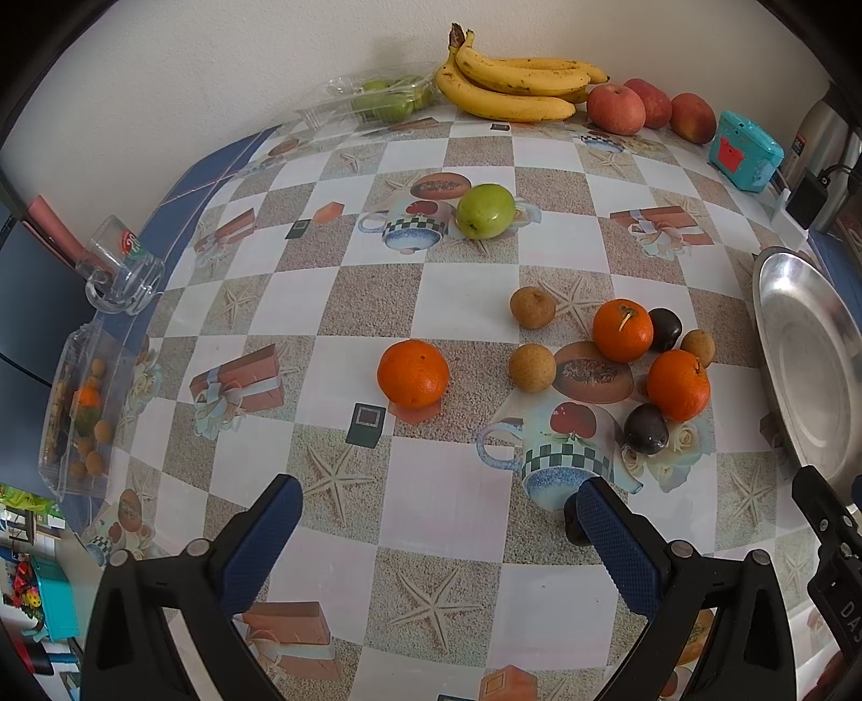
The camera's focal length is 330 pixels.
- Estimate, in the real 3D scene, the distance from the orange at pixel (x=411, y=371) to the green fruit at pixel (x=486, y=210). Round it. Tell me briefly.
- Close to 12 centimeters.
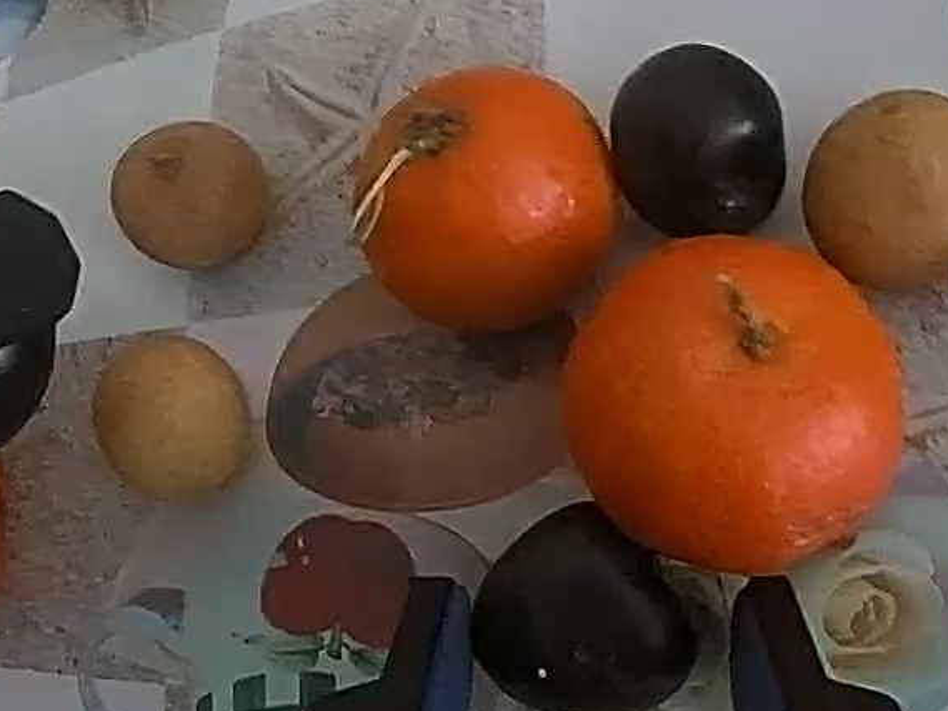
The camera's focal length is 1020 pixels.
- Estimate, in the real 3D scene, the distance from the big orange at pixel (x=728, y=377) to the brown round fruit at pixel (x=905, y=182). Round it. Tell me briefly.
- Close to 3 centimeters.
